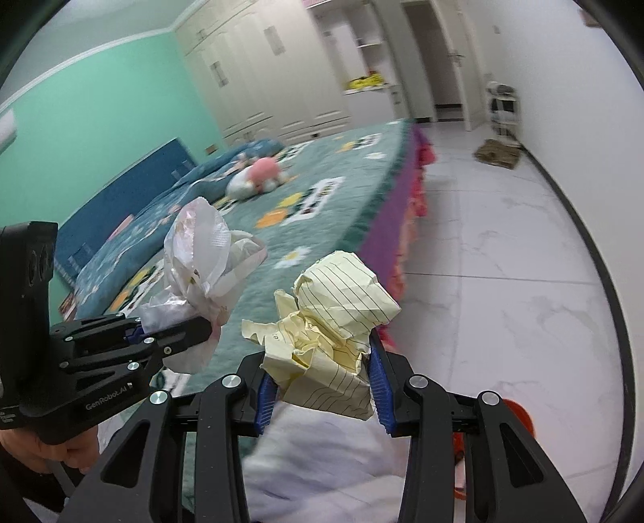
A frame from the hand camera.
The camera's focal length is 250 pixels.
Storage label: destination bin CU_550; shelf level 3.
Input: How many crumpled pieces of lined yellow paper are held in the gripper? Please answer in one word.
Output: One
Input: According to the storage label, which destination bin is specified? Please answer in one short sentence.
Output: The specified destination bin is CU_550.
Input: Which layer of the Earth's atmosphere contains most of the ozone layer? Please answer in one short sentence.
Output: Most of the ozone layer lies in the stratosphere.
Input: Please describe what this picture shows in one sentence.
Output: A black gripper holds a crumpled piece of lined yellow paper in a bedroom with a green-covered bed, pale wardrobes and a glossy white tiled floor, while another gripper beside it holds a crumpled translucent plastic bag.
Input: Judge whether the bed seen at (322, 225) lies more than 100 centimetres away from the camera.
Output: nope
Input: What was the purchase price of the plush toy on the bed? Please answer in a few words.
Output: The photo cannot show that.
